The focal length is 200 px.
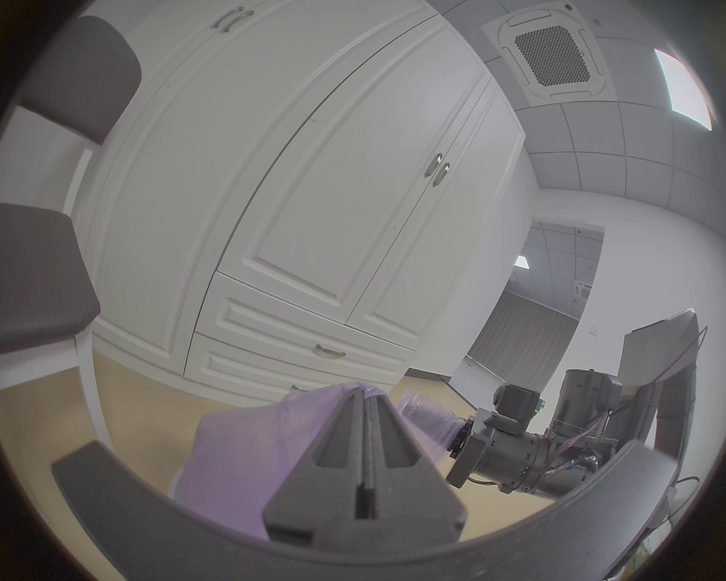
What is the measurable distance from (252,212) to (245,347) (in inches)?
14.35

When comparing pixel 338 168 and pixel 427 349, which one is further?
pixel 427 349

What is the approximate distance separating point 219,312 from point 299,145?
1.522 ft

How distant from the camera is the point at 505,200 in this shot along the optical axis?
1.609 metres

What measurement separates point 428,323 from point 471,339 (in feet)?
5.719

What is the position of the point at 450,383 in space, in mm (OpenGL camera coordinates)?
(1130, -1183, -2254)

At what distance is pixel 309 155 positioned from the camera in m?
0.411

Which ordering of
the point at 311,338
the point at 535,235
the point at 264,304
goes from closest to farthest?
the point at 264,304 < the point at 311,338 < the point at 535,235

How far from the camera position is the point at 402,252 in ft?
2.030

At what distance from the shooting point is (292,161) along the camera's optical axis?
0.400m

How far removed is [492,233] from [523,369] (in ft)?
16.974

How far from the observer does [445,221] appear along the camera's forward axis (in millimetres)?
653

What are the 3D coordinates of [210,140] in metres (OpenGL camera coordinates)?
(-0.344, 0.343, -0.300)

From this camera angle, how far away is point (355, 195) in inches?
19.53

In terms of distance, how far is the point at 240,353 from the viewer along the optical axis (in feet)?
1.636

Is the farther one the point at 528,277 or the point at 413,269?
the point at 528,277

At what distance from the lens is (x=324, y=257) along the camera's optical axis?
0.520m

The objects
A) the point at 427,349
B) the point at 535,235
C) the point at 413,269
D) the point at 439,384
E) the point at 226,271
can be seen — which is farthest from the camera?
the point at 535,235

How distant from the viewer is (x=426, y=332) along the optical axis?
0.800m

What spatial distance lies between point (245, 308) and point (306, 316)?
16.9 cm

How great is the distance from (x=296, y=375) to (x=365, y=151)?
27.96 inches

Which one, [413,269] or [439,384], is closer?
[413,269]

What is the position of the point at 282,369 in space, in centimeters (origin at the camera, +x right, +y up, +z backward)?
(-25.4, -24.7, -57.4)
